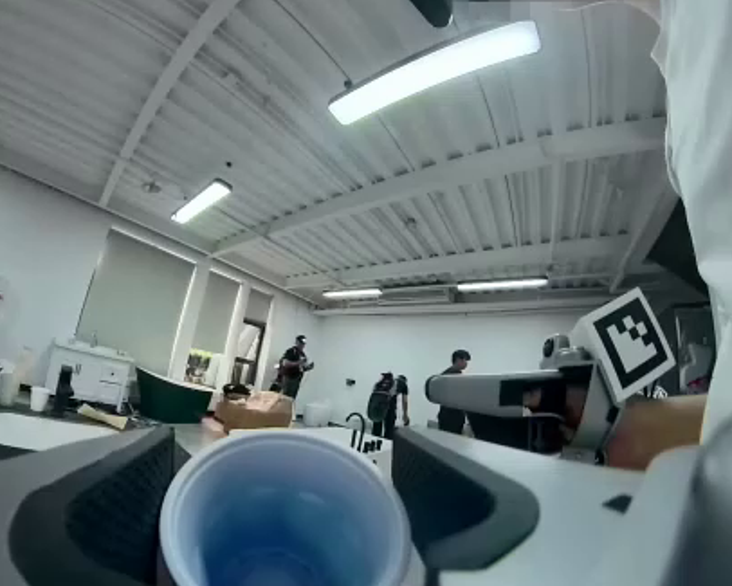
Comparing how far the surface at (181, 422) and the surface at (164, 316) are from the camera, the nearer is the surface at (181, 422).
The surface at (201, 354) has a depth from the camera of 406 centimeters.
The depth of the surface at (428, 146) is 213 centimeters.
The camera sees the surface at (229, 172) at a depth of 240 centimeters.
